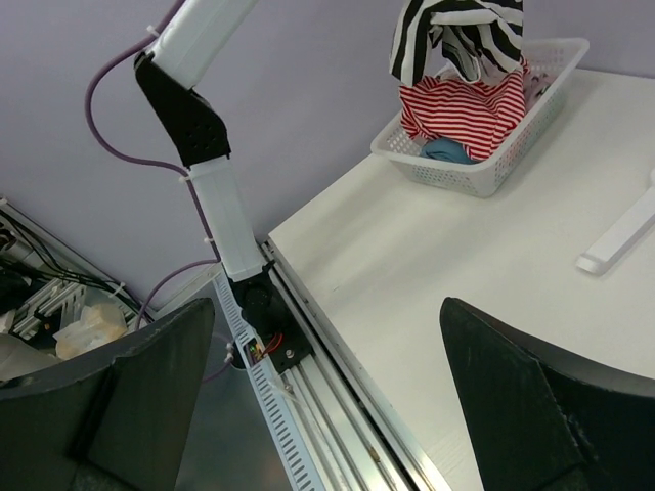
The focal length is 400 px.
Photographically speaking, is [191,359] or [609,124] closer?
[191,359]

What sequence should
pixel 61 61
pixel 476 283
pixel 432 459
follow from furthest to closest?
1. pixel 61 61
2. pixel 476 283
3. pixel 432 459

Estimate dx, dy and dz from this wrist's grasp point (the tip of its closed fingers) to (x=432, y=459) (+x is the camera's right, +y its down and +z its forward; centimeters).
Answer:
(12.0, 22.7, 31.7)

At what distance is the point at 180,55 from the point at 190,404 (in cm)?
41.8

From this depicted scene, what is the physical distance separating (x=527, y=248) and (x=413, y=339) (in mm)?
215

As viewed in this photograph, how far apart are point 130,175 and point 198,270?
10.53 inches

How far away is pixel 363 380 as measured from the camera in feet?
1.894

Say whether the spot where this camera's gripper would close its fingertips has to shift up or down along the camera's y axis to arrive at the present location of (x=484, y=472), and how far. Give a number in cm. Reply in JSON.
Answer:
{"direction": "down", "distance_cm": 4.1}

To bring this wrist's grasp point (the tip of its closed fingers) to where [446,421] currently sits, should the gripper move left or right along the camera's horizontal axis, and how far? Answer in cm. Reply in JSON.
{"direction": "right", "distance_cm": 14.2}

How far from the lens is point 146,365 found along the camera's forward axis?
9.4cm

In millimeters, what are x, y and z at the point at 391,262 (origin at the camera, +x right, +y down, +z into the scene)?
(104, 21, 695)

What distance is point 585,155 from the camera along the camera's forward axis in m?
0.647

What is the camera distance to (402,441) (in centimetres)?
49.7

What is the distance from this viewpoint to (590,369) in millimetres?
78

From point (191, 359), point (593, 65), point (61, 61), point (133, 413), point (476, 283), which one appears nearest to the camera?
point (133, 413)

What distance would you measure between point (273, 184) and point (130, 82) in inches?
13.65

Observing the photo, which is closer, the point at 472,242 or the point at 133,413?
the point at 133,413

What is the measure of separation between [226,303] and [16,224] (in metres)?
0.403

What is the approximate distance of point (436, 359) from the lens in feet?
1.783

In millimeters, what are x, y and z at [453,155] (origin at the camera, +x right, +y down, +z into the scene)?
(215, -165, 703)

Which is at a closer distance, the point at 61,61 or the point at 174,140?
the point at 174,140

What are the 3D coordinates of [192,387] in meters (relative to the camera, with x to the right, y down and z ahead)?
(-0.043, 0.043, 0.125)

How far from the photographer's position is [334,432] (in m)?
0.544

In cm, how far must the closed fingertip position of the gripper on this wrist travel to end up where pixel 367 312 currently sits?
50.9

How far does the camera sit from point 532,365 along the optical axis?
0.270 feet

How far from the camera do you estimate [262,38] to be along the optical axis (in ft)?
2.486

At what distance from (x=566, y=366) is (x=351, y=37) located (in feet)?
2.915
